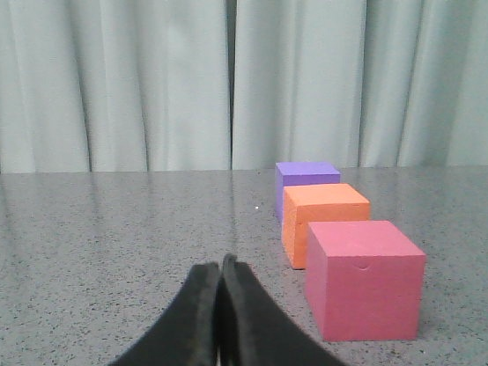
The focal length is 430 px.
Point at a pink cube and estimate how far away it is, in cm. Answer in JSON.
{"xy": [364, 266], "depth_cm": 26.5}
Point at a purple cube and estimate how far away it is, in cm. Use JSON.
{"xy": [292, 173], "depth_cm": 46.1}
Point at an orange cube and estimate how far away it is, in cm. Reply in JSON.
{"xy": [333, 201], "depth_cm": 36.5}
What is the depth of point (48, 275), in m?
0.38
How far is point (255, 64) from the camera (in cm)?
68.0
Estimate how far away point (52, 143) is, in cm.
71.8
